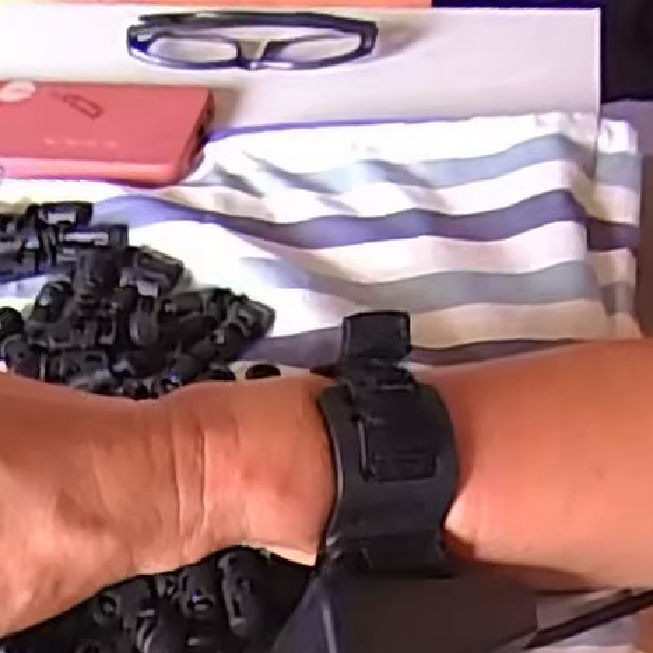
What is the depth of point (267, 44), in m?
0.549
